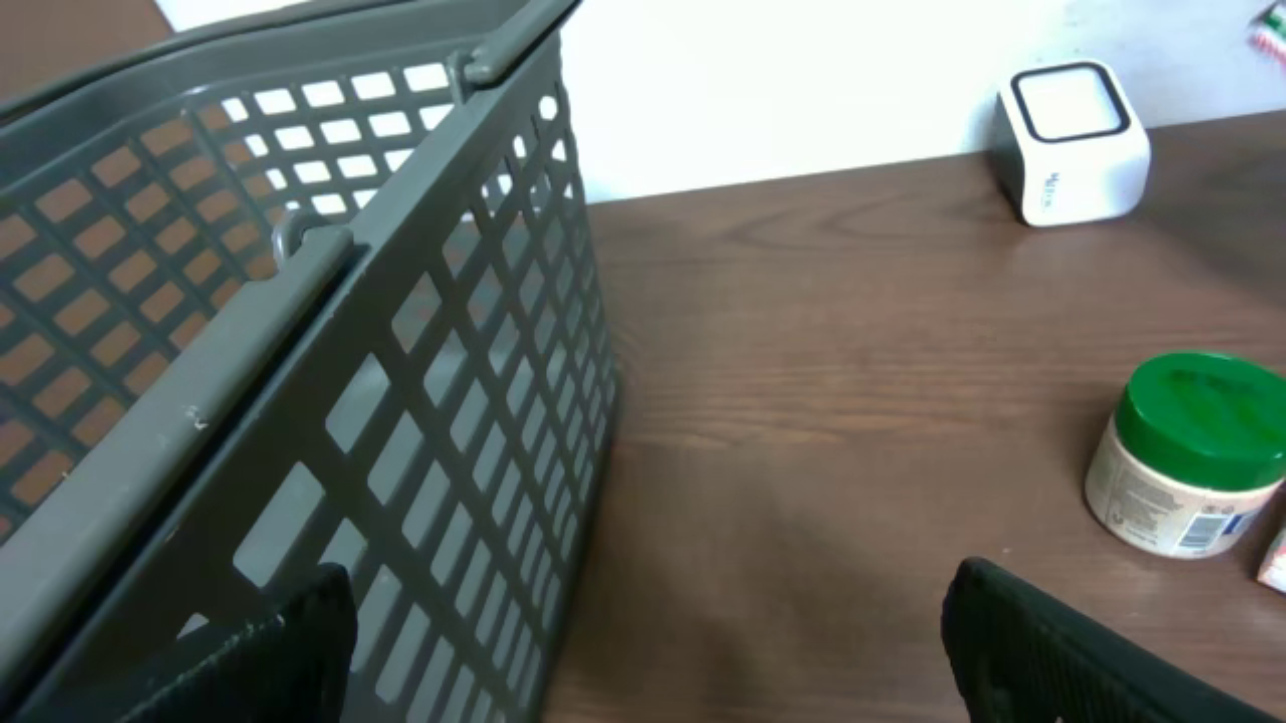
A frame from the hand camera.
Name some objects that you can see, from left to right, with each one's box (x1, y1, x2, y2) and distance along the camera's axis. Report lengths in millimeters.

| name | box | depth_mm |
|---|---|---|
| gray plastic basket | [0, 0, 617, 721] | 125 |
| white cube device | [991, 60, 1151, 227] | 481 |
| jar with green lid | [1085, 351, 1286, 558] | 276 |
| white object | [1085, 418, 1282, 558] | 310 |

